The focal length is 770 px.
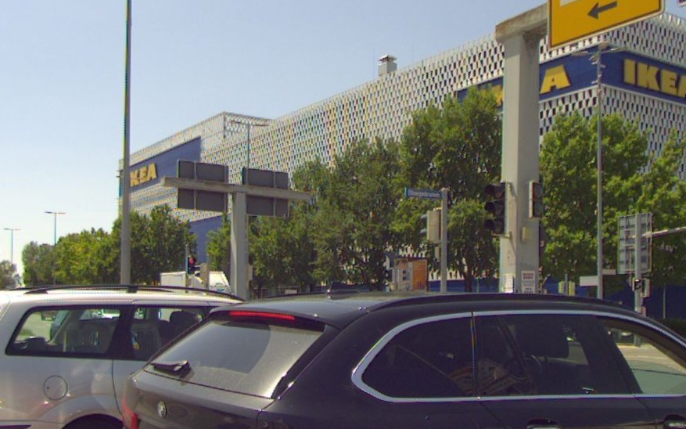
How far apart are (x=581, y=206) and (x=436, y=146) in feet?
48.3

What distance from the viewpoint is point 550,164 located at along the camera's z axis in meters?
55.4

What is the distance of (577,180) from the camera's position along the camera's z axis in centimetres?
5547

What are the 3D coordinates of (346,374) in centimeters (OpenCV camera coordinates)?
(1, 60, 301)

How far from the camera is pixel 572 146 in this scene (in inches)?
2193

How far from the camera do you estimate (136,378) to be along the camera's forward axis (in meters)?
3.43

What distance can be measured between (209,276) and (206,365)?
3402 cm

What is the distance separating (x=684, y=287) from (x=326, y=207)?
3560 centimetres

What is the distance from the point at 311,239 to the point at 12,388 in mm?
70333

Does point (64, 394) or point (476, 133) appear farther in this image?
point (476, 133)

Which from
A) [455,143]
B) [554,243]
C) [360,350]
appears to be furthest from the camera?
[455,143]

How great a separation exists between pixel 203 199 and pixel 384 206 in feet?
174

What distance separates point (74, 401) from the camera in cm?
498

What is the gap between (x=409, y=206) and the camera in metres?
65.1

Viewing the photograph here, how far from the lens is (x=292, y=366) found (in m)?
3.06

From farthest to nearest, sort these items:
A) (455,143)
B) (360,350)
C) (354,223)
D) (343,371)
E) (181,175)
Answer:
(354,223) > (455,143) > (181,175) > (360,350) > (343,371)

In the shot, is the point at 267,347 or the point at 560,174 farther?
the point at 560,174

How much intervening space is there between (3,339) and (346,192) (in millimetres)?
69217

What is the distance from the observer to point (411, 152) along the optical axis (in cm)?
6800

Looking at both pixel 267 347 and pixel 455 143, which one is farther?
pixel 455 143

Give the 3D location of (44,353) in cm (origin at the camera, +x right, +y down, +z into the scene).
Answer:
(-203, 90, 500)

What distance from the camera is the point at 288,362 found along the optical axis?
118 inches

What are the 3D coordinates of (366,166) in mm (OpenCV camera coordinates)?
(2092, -4383, 76222)
